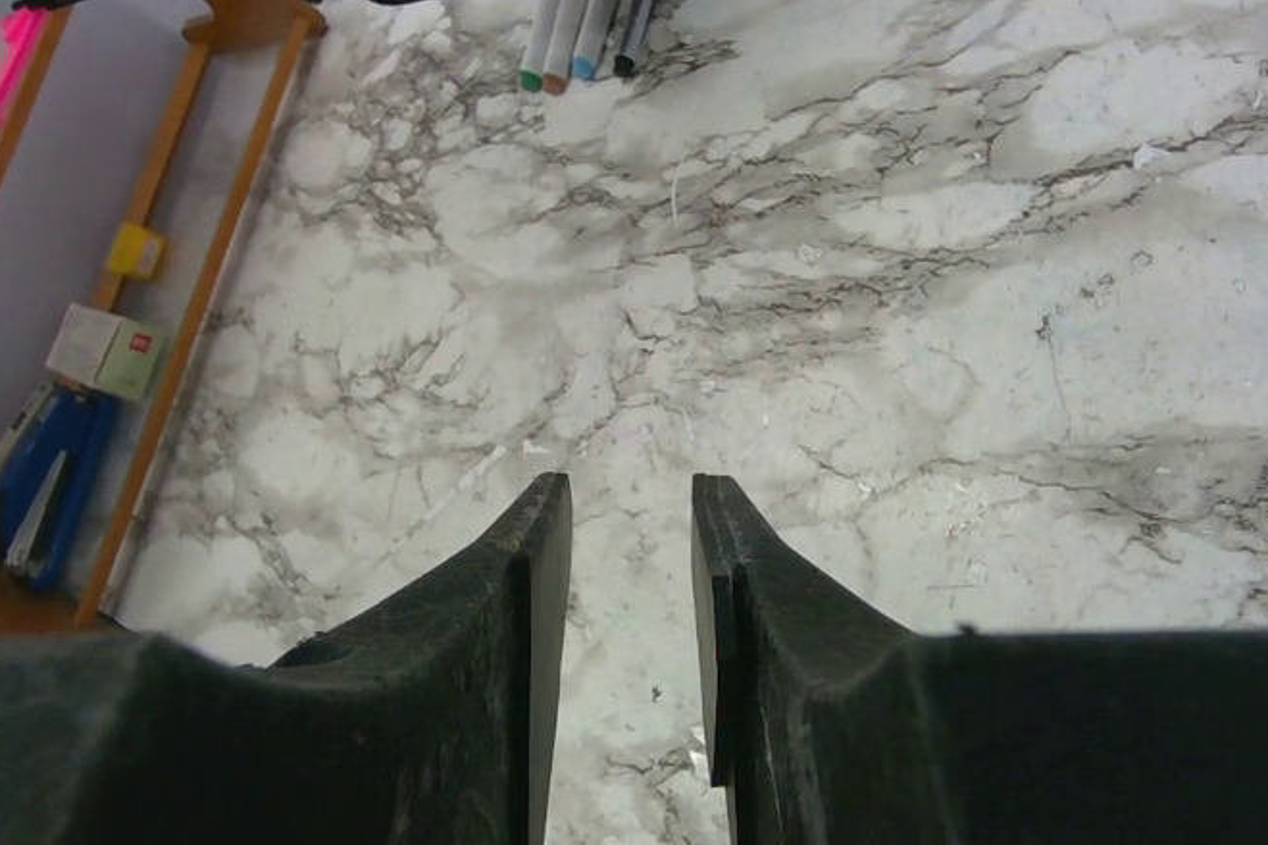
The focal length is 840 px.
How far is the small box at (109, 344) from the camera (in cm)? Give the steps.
Real size ≈ 5.4 cm
Edge pixels: (93, 387), (120, 317)
Size in pixels = √((120 - 93)² + (387 - 317)²) = 75 px
Distance = focal length × real size / size in pixels = 840 × 5.4 / 75 = 60.5 cm
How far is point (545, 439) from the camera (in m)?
0.39
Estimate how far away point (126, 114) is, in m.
0.70
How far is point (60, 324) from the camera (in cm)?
67.9
